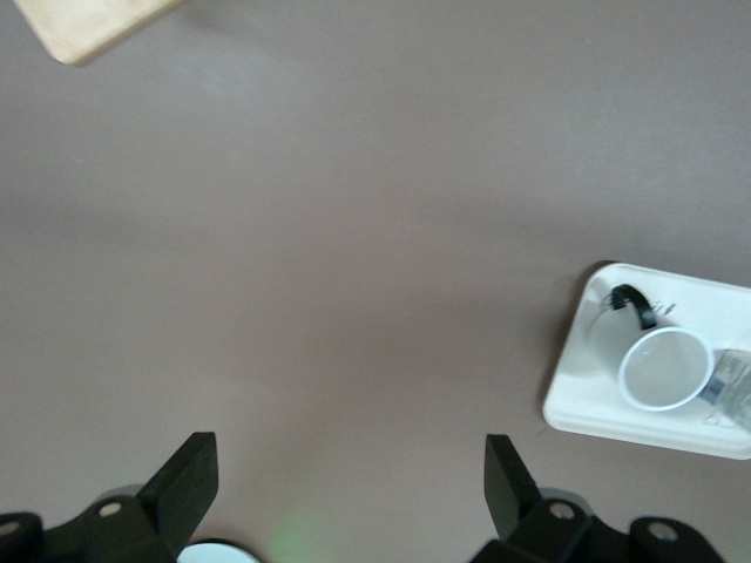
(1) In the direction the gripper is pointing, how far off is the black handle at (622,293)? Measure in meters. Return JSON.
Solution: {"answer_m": 0.317}
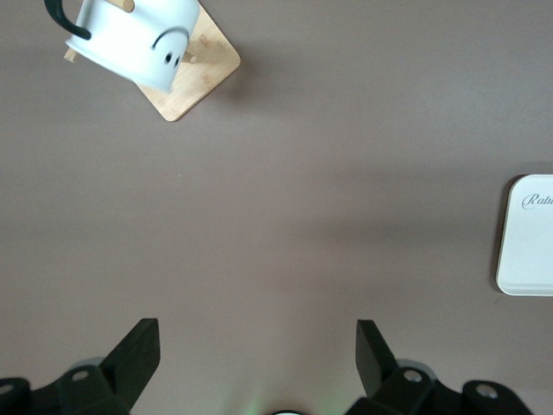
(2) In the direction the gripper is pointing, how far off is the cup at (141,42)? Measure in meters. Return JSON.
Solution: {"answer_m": 0.107}
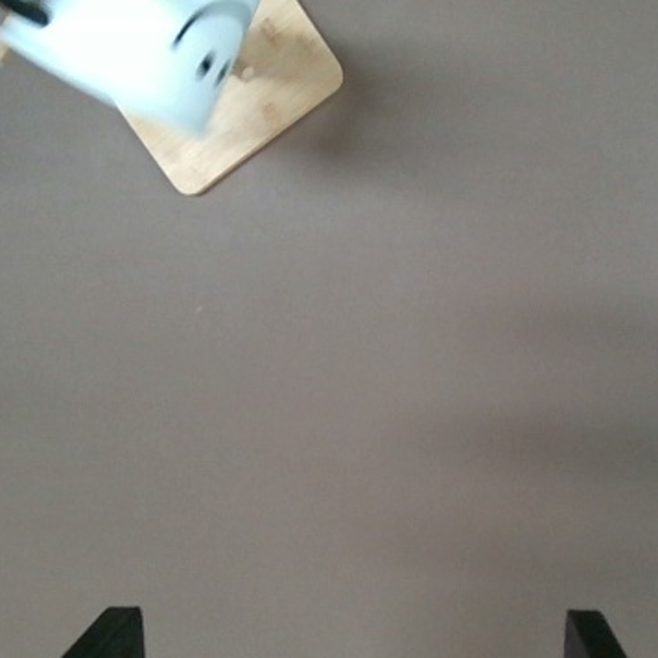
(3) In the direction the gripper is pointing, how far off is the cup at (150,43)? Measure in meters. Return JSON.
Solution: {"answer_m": 0.121}
